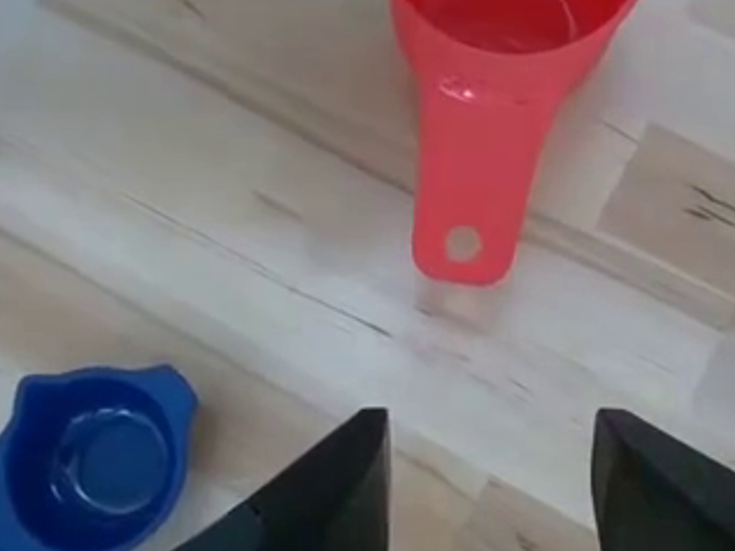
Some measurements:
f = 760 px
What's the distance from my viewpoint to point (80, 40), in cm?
28.1 cm.
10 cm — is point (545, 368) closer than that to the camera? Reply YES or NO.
NO
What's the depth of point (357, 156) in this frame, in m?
Approximately 0.263 m.
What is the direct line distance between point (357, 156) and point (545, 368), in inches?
It comes to 3.8 in.
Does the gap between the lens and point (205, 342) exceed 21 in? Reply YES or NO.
NO
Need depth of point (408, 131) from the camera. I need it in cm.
Around 26.4 cm.
